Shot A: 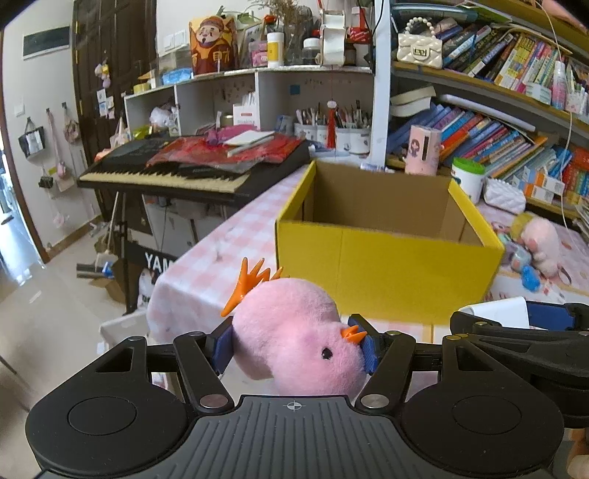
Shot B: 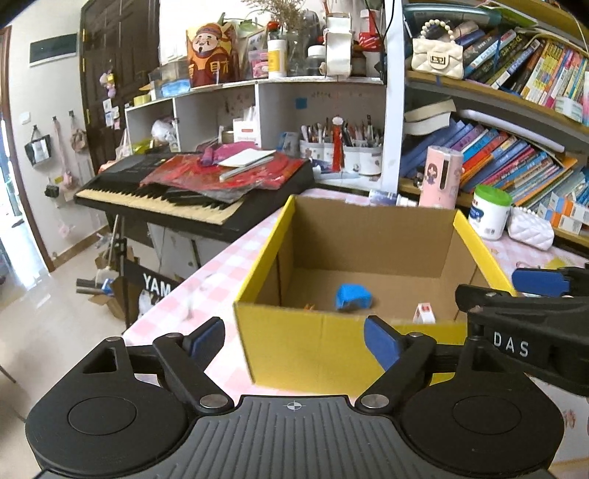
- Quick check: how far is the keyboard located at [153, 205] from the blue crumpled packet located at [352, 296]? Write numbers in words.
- fifty-seven centimetres
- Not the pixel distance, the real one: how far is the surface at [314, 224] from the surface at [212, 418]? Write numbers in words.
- thirty-four centimetres
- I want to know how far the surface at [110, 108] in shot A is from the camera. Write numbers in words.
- one hundred forty-one centimetres
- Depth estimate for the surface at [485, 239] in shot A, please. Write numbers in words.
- twenty-six centimetres
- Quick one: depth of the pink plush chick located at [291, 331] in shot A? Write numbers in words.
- eleven centimetres
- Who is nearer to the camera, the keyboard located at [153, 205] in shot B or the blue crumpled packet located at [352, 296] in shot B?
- the blue crumpled packet
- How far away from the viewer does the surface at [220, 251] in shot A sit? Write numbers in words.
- forty-three centimetres
